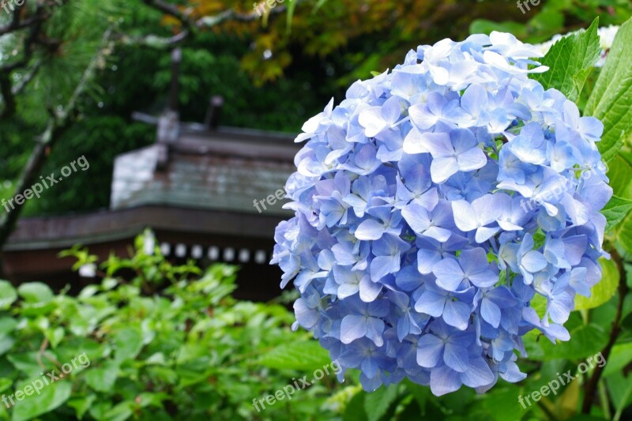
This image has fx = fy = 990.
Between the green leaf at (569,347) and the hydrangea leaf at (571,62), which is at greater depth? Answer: The green leaf
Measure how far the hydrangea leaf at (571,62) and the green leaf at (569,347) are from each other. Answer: 18.1 cm
